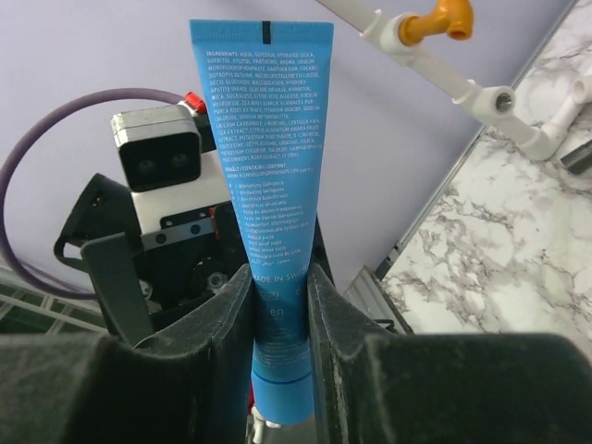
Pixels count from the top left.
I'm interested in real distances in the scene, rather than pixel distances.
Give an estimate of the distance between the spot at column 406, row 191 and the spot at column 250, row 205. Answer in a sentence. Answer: The distance of the spot at column 406, row 191 from the spot at column 250, row 205 is about 27.0 inches.
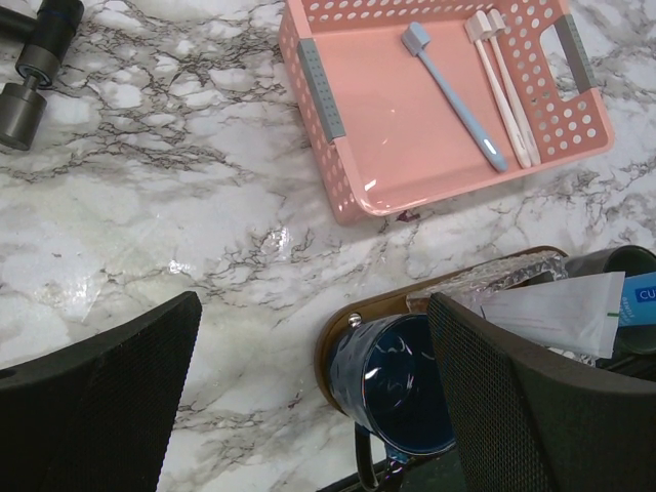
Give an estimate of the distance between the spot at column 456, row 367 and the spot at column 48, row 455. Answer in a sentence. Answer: The distance of the spot at column 456, row 367 from the spot at column 48, row 455 is about 3.9 inches.
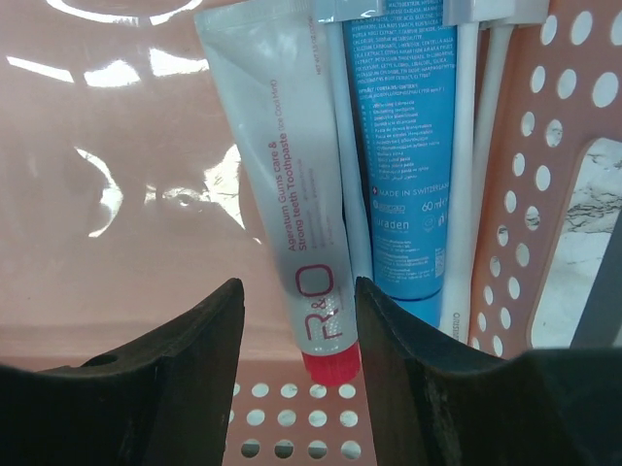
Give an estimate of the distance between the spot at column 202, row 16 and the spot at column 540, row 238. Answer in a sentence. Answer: The distance of the spot at column 202, row 16 from the spot at column 540, row 238 is about 5.5 inches.
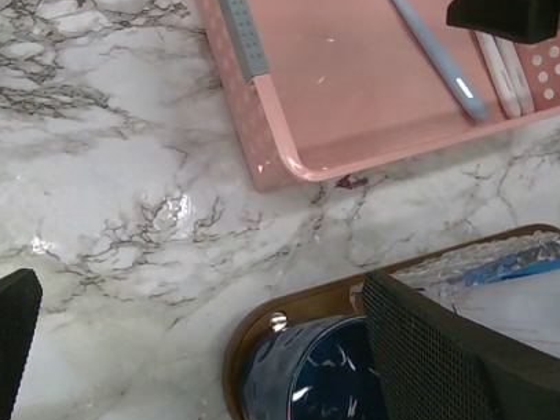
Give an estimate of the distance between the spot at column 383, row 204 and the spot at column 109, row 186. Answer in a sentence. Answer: The distance of the spot at column 383, row 204 from the spot at column 109, row 186 is about 7.9 inches.
